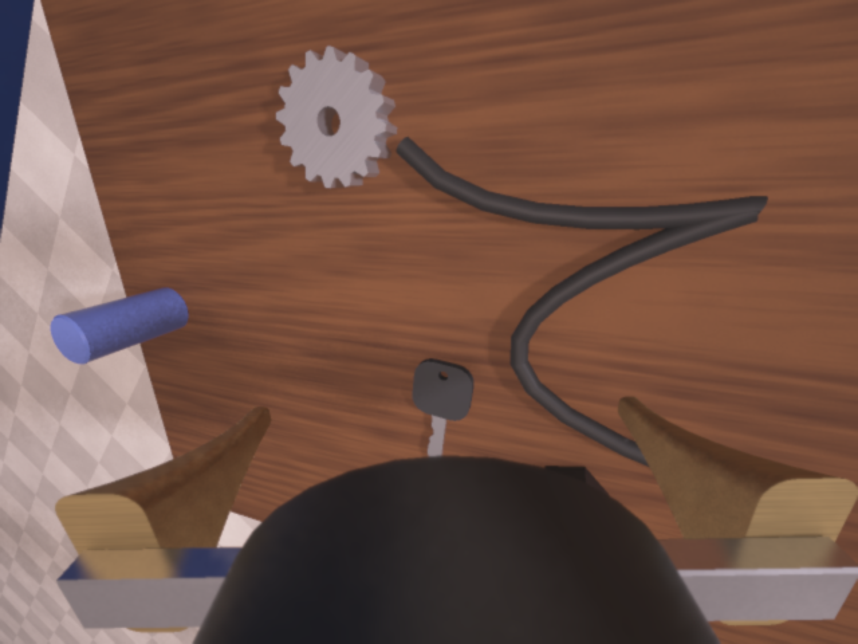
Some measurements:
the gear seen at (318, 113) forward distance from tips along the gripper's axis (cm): 5.5
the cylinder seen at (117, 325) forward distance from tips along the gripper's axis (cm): 5.8
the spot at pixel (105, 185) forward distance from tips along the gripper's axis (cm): 10.3
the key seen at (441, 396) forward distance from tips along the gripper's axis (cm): 4.2
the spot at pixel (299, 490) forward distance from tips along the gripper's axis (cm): 6.8
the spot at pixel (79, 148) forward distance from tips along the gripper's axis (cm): 10.8
